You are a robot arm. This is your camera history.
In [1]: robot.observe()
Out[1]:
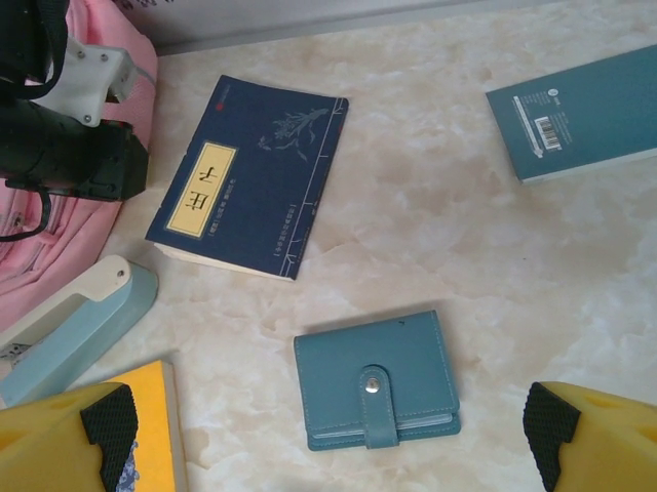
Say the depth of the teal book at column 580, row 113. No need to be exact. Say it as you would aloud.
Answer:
thirty-one centimetres
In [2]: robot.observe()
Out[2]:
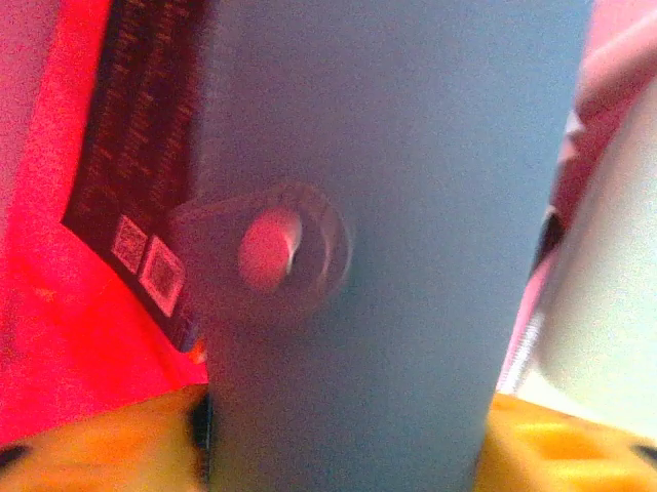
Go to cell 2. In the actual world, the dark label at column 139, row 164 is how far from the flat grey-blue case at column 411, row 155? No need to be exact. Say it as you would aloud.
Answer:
nineteen centimetres
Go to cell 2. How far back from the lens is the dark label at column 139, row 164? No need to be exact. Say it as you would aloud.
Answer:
twenty-one centimetres
